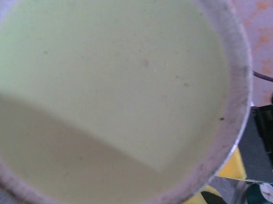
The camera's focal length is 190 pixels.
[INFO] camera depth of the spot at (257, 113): 17.3 cm.
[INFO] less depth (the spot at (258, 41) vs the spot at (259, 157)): The spot at (259, 157).
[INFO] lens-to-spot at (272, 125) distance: 17.5 cm.
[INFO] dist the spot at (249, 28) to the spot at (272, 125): 52.2 cm.
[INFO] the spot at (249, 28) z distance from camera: 57.9 cm.
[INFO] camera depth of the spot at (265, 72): 58.5 cm.
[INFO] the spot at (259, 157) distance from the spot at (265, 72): 54.1 cm.
